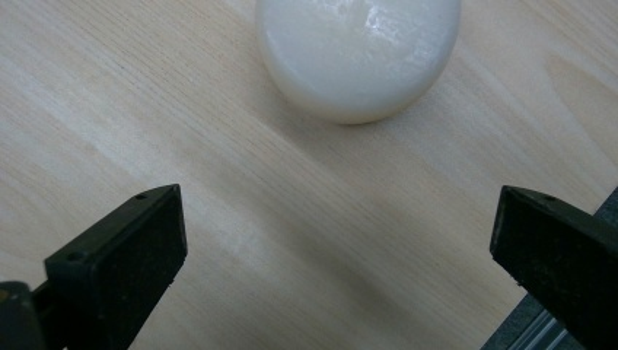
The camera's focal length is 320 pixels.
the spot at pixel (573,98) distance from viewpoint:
13.4 cm.
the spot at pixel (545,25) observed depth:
13.1 cm.
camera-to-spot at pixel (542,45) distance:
13.2 cm.
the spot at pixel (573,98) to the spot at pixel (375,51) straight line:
9.9 cm.
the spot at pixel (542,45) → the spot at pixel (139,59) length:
16.9 cm.
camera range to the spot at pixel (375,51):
9.9 cm.
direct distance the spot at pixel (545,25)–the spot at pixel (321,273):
14.2 cm.
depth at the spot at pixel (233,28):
13.1 cm.
